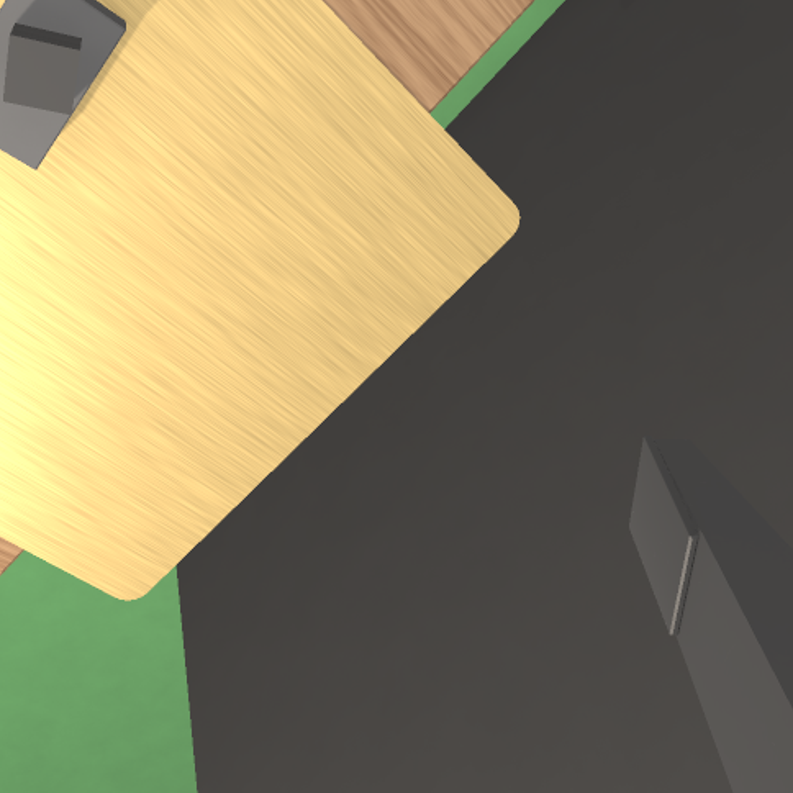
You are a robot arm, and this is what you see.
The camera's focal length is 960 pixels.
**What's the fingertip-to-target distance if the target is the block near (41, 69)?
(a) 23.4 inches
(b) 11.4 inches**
(b)

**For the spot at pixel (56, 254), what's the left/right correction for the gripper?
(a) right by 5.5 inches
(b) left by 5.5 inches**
(b)

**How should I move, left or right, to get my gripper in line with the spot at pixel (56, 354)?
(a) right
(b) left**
(b)

